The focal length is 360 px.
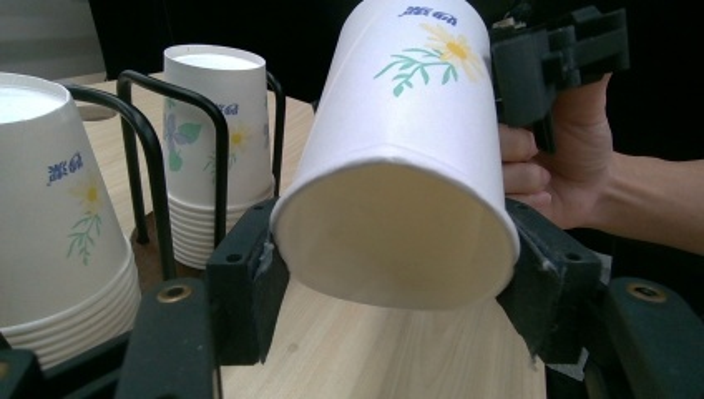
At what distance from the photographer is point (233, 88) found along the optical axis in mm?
186

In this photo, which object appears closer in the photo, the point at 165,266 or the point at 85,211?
the point at 85,211

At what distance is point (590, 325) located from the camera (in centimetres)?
6.0

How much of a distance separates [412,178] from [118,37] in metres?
1.34

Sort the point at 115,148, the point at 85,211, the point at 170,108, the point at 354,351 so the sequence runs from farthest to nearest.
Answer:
the point at 115,148, the point at 354,351, the point at 170,108, the point at 85,211

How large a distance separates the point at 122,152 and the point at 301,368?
0.962 ft

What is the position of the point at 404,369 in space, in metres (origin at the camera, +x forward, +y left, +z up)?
(0.217, -0.033, -0.104)

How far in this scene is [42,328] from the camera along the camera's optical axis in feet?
0.46

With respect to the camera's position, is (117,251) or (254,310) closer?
(254,310)

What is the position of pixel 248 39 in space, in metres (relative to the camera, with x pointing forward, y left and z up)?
(0.957, 0.274, 0.427)

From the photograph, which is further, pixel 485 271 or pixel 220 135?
pixel 220 135

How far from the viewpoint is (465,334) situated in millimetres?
249

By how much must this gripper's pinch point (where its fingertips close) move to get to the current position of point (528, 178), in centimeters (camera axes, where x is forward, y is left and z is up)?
(6.8, -7.9, 1.7)

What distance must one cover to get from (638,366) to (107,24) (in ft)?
4.61

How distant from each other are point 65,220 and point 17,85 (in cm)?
5.5

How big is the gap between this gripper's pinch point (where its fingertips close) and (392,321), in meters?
0.16

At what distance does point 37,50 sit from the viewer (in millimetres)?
1084

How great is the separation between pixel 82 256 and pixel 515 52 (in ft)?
0.56

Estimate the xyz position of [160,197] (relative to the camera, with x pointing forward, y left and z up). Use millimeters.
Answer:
(160, 85, 1)

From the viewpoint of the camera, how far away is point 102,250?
15.2 cm

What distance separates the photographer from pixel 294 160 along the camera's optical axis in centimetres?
41.8

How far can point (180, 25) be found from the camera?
1011mm

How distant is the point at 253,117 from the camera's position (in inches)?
7.92

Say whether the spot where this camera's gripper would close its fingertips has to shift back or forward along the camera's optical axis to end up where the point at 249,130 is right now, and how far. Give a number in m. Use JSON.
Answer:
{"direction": "forward", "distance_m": 0.090}

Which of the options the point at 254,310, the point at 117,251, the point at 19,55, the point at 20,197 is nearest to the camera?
the point at 254,310

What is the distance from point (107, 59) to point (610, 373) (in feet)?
4.72

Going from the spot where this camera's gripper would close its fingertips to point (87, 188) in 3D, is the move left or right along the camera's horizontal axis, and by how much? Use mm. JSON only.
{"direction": "left", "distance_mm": 114}
